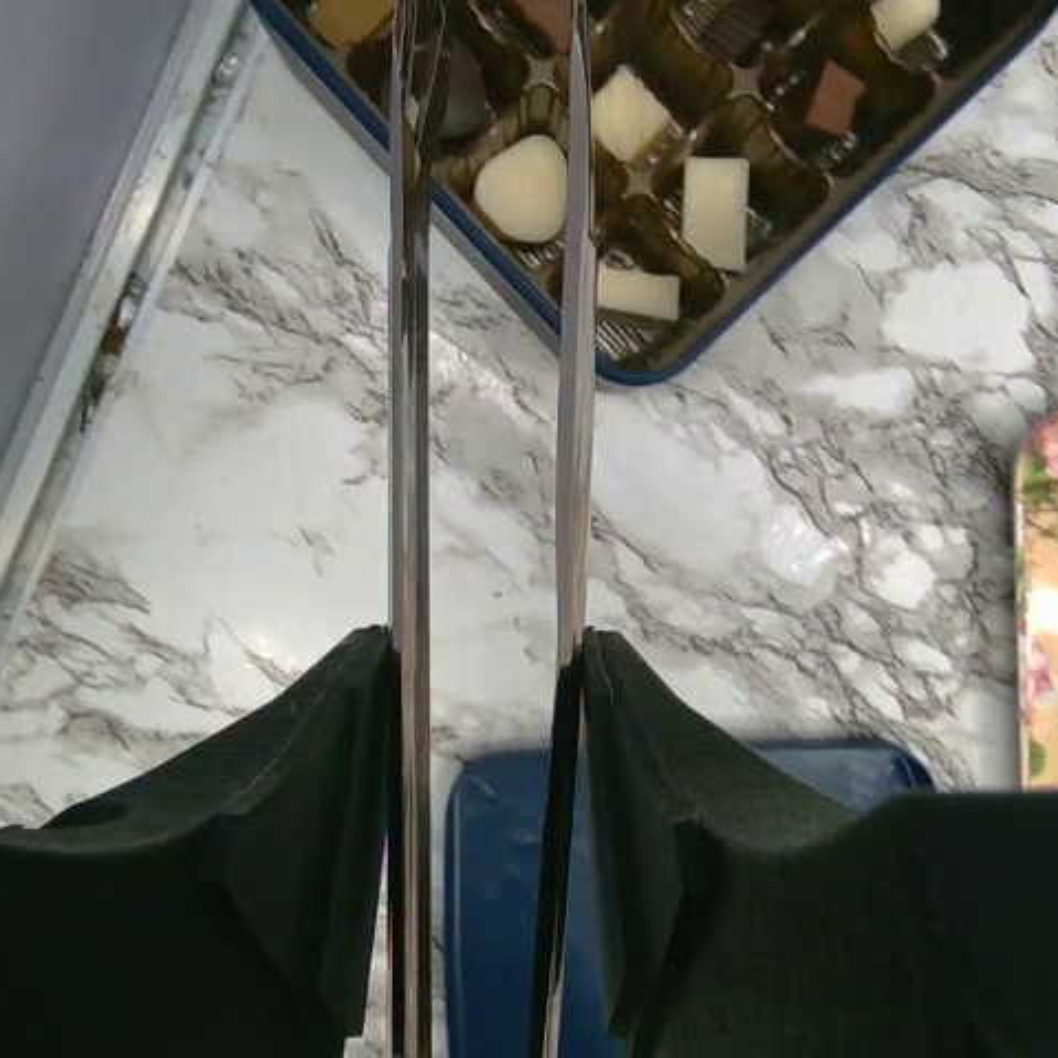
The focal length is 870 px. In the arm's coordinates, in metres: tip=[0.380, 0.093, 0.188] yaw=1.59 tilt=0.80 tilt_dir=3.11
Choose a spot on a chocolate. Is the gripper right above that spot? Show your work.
Chocolate: pixel (836, 98)
Going straight down, the gripper lands at: (485, 554)
Gap right in the picture ≈ 0.110 m
Gap up in the picture ≈ 0.148 m
Picture right, in the arm's axes = (cos(yaw), sin(yaw)) = (cos(1.59), sin(1.59)) = (-0.019, 1.000)
Picture up, in the arm's axes = (-sin(yaw), cos(yaw)) = (-1.000, -0.019)
Move = gap right × picture right + gap up × picture up = 0.110 × (-0.019, 1.000) + 0.148 × (-1.000, -0.019) = (-0.150, 0.107) m
Goal = tip + move = (0.380, 0.093) + (-0.150, 0.107) = (0.230, 0.200) m
Distance to move = √((-0.150)² + 0.107²) = 0.184 m
Lined up (within 0.02 m)? 0.184 ≥ 0.02, so no
